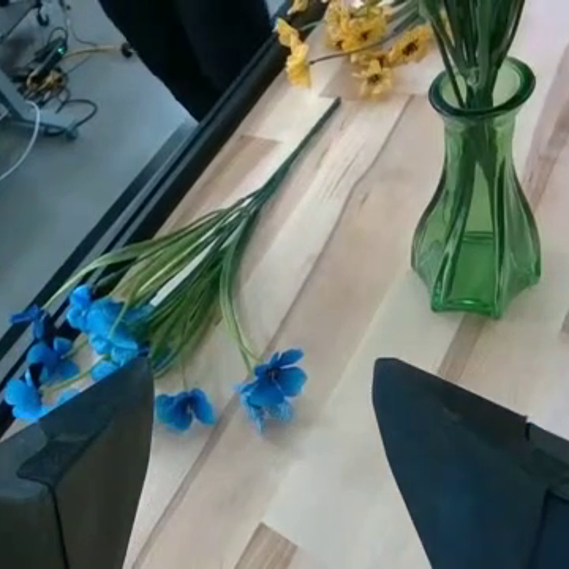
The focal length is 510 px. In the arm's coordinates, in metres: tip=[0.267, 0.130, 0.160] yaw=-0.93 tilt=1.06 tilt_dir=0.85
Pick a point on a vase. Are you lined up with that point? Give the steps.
Vase: pixel (476, 252)
Spot straight below the gripper: (369, 546)
Gap right in the picture ≈ 0.079 m
Gap up in the picture ≈ 0.116 m
Picture right, in the arm's axes = (cos(yaw), sin(yaw)) = (cos(-0.93), sin(-0.93)) = (0.598, -0.802)
Picture up, in the arm's axes = (-sin(yaw), cos(yaw)) = (0.802, 0.598)
Move = gap right * picture right + gap up * picture up = 0.079 * (0.598, -0.802) + 0.116 * (0.802, 0.598) = (0.140, 0.006) m
New position = tip + move = (0.267, 0.130) + (0.140, 0.006) = (0.407, 0.136) m
Length of the move = sqrt(0.140^2 + 0.006^2) = 0.140 m
Lined up (within 0.02 m)? 0.140 >= 0.02, so no
